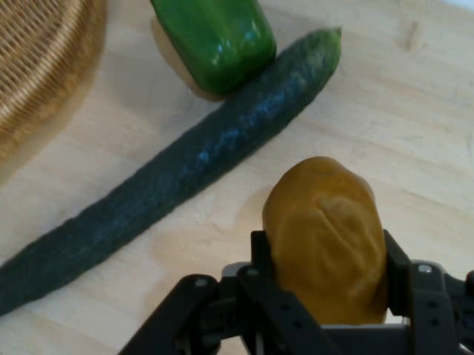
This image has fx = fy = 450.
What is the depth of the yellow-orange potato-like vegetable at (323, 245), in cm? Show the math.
Real span: about 3.9 cm
Edge pixels: (273, 259), (382, 230)
Apparent span = sqrt((382 - 273)^2 + (259 - 230)^2) = 113 px
Distance = focal length * real span / apparent span = 450 * 3.9 / 113 = 15.5 cm
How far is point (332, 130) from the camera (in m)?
0.31
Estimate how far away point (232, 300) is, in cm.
13.3
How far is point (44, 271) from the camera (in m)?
0.28
